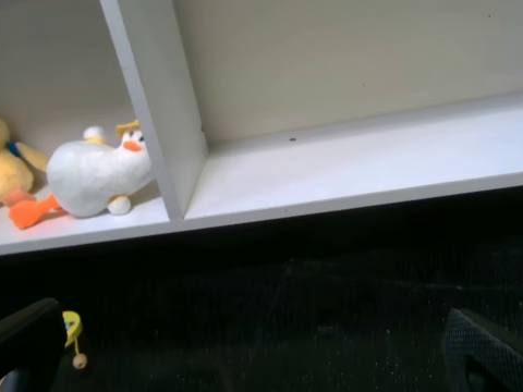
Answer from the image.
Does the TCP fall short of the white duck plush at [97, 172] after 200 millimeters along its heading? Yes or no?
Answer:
Yes.
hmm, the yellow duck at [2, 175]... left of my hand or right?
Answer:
Left.
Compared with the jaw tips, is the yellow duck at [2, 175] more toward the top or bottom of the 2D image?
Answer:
Top.
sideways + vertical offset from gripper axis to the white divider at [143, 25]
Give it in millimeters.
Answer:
Left by 81 millimeters / up by 64 millimeters.
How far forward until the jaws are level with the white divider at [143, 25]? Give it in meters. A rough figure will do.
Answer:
Approx. 0.26 meters.
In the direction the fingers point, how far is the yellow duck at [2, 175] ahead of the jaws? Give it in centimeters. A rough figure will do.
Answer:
Approx. 32 centimeters.
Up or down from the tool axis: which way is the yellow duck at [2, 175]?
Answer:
Down.
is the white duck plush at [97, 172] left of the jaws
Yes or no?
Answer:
Yes.
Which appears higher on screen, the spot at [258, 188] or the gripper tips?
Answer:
The spot at [258, 188].
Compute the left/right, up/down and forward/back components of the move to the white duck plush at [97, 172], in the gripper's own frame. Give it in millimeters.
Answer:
Left by 136 millimeters / down by 62 millimeters / forward by 239 millimeters.
